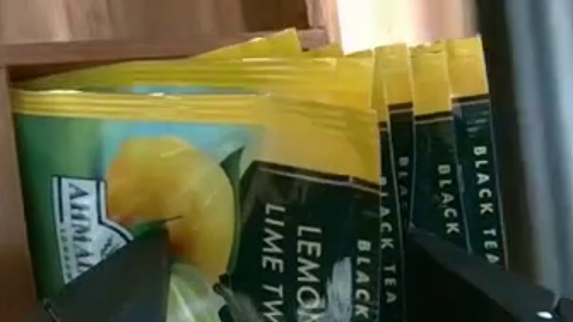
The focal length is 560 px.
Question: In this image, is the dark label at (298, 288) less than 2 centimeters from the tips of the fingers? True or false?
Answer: True.

